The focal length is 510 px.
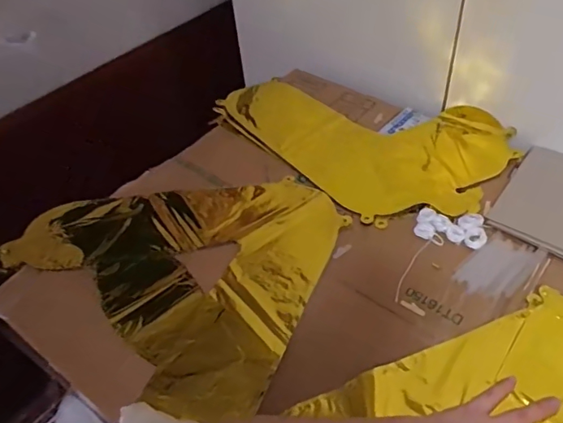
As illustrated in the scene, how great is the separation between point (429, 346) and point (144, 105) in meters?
0.76

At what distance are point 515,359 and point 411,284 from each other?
4.96 inches

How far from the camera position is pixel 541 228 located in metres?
0.59

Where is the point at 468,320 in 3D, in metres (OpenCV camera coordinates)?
(0.193, 0.113, 0.521)

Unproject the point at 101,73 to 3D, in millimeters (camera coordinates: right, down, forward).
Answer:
(-336, -258, 968)

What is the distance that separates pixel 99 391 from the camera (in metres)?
0.56

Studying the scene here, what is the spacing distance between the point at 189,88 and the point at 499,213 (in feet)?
2.33

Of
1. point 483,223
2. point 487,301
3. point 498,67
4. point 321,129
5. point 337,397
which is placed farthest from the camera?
point 321,129

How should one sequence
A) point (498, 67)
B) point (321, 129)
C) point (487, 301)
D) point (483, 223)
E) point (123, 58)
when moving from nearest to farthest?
1. point (487, 301)
2. point (483, 223)
3. point (498, 67)
4. point (321, 129)
5. point (123, 58)

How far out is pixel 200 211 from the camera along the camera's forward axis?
0.66 meters

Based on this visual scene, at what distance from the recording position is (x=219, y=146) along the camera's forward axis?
763 millimetres

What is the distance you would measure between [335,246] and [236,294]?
12.7 centimetres

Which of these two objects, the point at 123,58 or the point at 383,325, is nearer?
the point at 383,325

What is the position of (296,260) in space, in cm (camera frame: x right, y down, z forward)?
(1.8, 5.6, 58.5)

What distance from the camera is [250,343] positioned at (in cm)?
52.4

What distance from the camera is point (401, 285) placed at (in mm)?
557

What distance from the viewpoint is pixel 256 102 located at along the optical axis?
849 mm

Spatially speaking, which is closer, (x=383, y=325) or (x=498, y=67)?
(x=383, y=325)

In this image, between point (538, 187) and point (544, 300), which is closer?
point (544, 300)

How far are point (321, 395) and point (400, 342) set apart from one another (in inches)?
3.75

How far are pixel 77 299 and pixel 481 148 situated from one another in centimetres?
55.0

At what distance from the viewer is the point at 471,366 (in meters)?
0.48

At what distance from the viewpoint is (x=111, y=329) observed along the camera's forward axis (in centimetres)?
55.8
